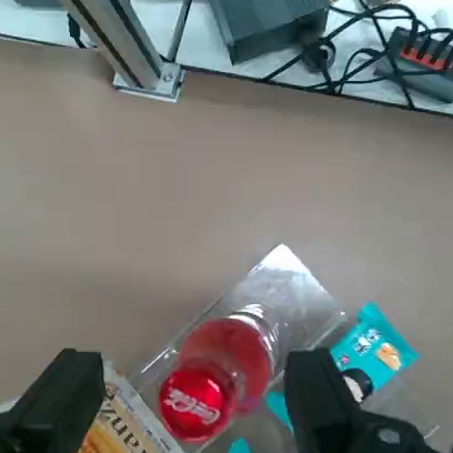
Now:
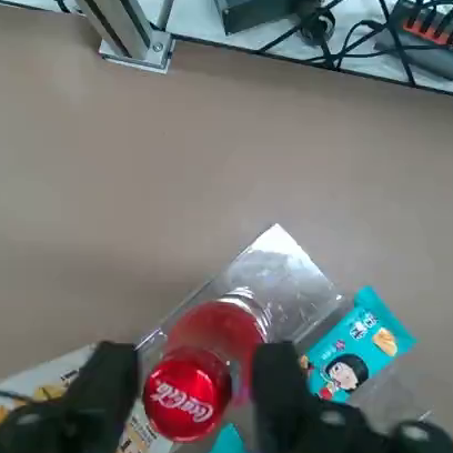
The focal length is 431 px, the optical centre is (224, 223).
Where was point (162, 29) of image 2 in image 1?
[172, 61]
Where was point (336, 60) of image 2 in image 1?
[338, 86]
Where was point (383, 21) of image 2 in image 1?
[381, 49]
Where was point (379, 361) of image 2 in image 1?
[383, 375]
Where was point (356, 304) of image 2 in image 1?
[360, 320]
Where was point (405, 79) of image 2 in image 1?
[404, 102]
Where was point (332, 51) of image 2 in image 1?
[333, 78]
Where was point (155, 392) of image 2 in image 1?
[169, 398]
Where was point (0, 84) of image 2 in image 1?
[21, 116]
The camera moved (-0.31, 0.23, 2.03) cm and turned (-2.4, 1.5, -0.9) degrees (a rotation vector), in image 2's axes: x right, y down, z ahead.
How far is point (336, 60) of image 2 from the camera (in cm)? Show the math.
In image 1: (338, 86)
Lens distortion: small
Without the rotation = (338, 86) rotated by (2.4, -1.5, 0.9) degrees = (330, 69)
Disparity in y = 69 - 60 = 9 px, too small to triangulate
Depth by eye: about 48.2 cm
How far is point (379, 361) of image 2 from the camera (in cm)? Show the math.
In image 1: (383, 375)
Lens distortion: small
Without the rotation = (383, 375) rotated by (2.4, -1.5, 0.9) degrees = (366, 356)
Disparity in x = 366 - 379 = -13 px
Pixels from centre = 366 - 224 = 142 px
Depth = (focal length * move right - pixels from centre * move ahead) / disparity = (431 * (-0.31) - 142 * 2.03) / (-13) = (-133.61 - 288.26) / (-13) = -421.87 / (-13) = 32.5 cm
